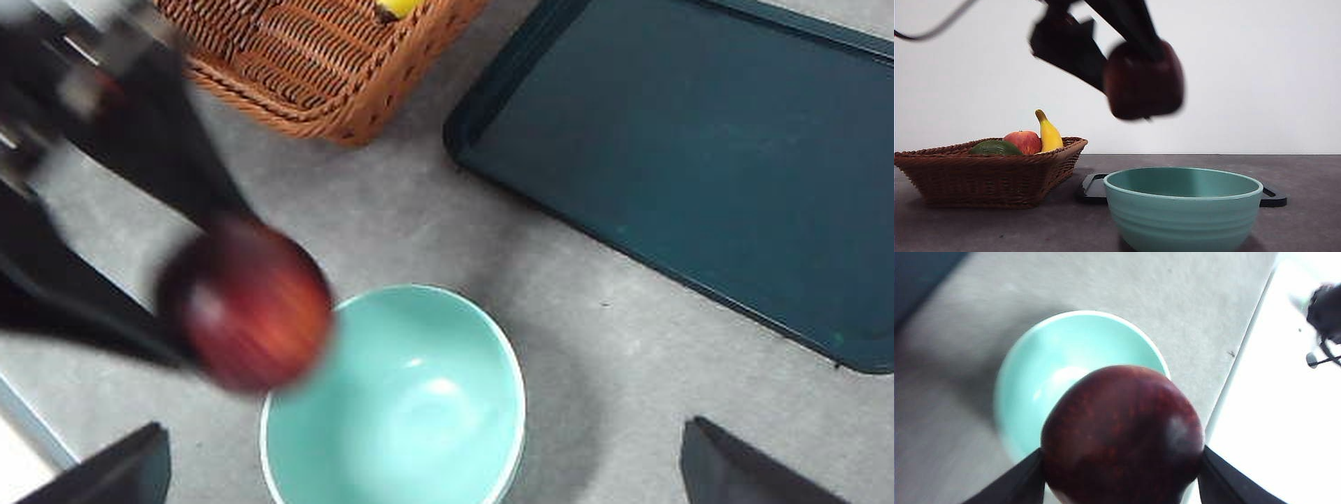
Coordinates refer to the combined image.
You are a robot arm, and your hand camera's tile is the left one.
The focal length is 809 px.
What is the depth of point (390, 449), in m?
0.39
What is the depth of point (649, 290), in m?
0.39
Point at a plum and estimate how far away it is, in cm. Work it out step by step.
Pixel: (245, 307)
Edges: (189, 240), (310, 370)
Size in pixels = sqrt((310 - 189)^2 + (370 - 240)^2) = 178 px
Physical size: about 5.3 cm
Depth = focal length * physical size / size in pixels = 809 * 5.3 / 178 = 24.1 cm
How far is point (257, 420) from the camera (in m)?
0.43
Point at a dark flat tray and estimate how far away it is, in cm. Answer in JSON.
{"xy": [736, 156], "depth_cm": 40.8}
